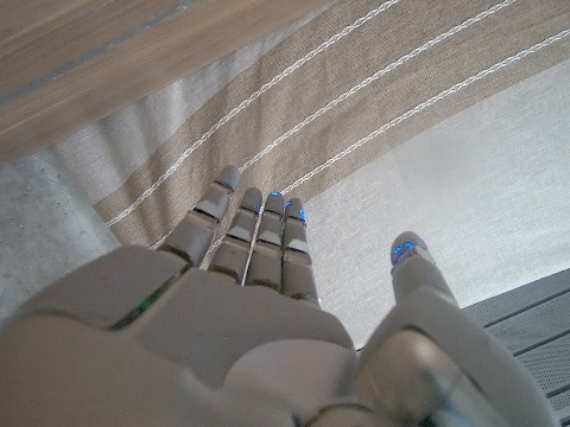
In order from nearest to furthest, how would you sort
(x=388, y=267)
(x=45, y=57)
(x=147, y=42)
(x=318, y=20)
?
(x=45, y=57) → (x=147, y=42) → (x=318, y=20) → (x=388, y=267)

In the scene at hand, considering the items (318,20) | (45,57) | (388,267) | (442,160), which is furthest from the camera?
(388,267)

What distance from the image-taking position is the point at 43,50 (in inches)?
11.81

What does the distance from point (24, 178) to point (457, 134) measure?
1002 millimetres

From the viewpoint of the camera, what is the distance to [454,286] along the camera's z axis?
73.9 centimetres

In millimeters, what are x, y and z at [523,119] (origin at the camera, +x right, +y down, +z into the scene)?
(563, -205, 626)

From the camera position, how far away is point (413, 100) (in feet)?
2.021

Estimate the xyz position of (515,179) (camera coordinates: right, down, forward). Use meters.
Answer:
(0.582, -0.078, 0.662)

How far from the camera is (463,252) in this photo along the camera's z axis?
714 mm

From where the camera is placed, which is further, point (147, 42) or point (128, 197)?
point (128, 197)

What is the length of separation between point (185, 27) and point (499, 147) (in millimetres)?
716

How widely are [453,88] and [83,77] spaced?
28.05 inches

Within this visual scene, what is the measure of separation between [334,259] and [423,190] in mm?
280

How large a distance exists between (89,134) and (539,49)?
40.50 inches

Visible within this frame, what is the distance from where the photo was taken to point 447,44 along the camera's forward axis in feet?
1.927

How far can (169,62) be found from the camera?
18.86 inches

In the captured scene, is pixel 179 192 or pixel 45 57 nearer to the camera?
pixel 45 57

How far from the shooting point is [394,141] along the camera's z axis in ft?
2.100

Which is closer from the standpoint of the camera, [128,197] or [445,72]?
[445,72]

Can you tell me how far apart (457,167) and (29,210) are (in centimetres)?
99.0

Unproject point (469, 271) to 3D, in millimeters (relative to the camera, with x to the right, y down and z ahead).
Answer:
(516, 150, 728)

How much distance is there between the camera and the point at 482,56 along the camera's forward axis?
0.593 metres

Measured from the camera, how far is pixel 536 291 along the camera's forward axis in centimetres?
137.9
